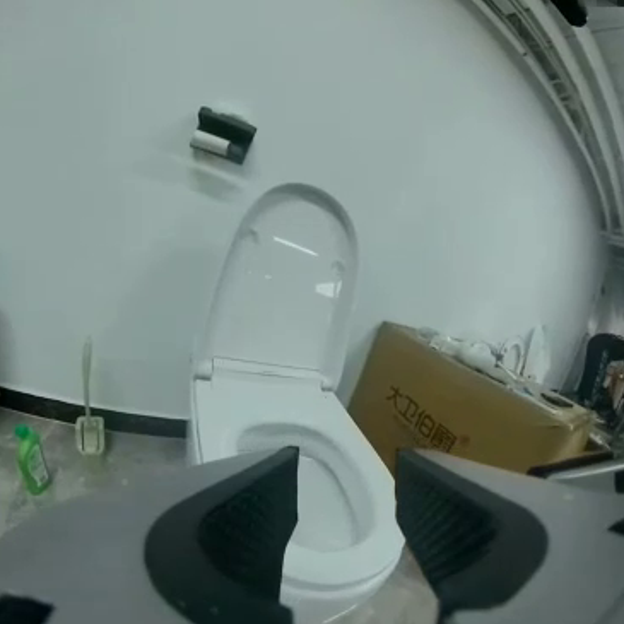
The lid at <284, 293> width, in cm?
roughly 35.7 centimeters

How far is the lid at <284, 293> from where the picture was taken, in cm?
The depth is 66.0 centimeters.

